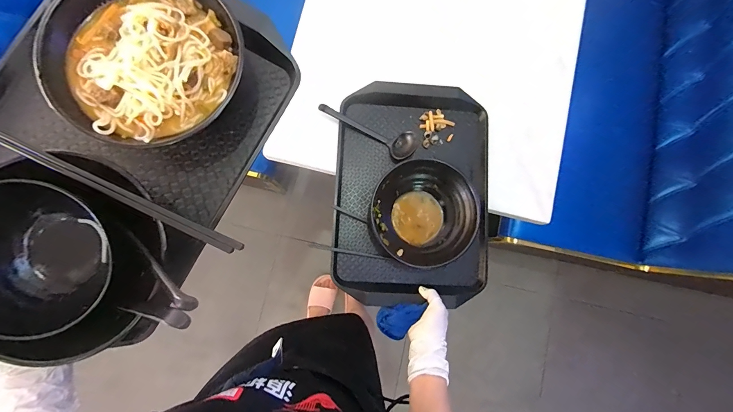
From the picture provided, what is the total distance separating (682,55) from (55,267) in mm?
1575

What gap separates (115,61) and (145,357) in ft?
3.951

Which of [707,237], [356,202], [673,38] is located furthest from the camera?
[673,38]

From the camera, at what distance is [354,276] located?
2.013 feet

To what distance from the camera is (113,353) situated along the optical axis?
1116 millimetres

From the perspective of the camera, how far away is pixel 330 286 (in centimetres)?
130.3

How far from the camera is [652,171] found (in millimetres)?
1034

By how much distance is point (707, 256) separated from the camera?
2.752 feet

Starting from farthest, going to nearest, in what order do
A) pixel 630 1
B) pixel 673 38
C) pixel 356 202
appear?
pixel 630 1 → pixel 673 38 → pixel 356 202

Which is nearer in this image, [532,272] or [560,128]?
[560,128]

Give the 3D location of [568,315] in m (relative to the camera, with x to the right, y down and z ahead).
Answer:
(0.862, 0.470, 1.372)

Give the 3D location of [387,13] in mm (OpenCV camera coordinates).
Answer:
(47, -430, 716)

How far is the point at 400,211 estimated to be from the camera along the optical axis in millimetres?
613

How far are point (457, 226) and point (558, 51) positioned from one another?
455 mm

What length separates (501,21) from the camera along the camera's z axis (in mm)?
711

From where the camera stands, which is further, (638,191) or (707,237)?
(638,191)

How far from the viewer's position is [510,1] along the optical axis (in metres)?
0.711

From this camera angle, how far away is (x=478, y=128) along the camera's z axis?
65.6cm

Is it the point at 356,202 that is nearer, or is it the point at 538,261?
the point at 356,202

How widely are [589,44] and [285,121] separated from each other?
136.3cm

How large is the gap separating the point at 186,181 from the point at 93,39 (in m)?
0.167

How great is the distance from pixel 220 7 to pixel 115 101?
14.7 centimetres

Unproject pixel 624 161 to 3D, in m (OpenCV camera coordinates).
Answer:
(0.920, -0.160, 1.145)
